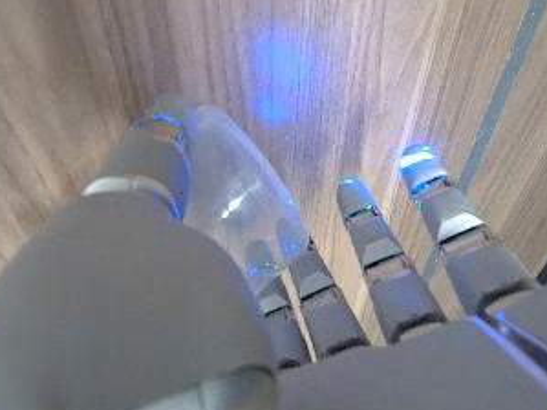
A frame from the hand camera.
Tell me which of the spot at pixel (57, 85) and the spot at pixel (236, 57) is more distant from the lens. spot at pixel (236, 57)
From the spot at pixel (8, 222), how far is the spot at pixel (4, 200) in mm? Roughly is fine. Number only. 10
distance camera the spot at pixel (271, 21)
Measure in mm. Roughly is fine. Number only. 171
Can you tell how far the spot at pixel (491, 193) is from the camera in mm? Roughly is fine. Number only. 363
What's the camera depth reading for the spot at pixel (8, 222) in mm? Roughly is fine. Number only. 156
is the spot at pixel (64, 191) further away than 80 millimeters from cam yep
Can you tell if the spot at pixel (4, 200) is more than 300 millimeters away from the camera? nope
